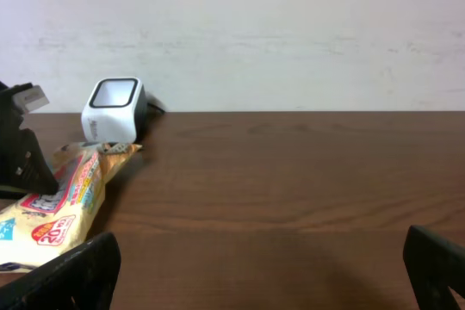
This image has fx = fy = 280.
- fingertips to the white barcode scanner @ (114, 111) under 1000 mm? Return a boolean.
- true
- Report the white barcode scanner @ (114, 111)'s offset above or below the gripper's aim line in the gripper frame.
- down 56 mm
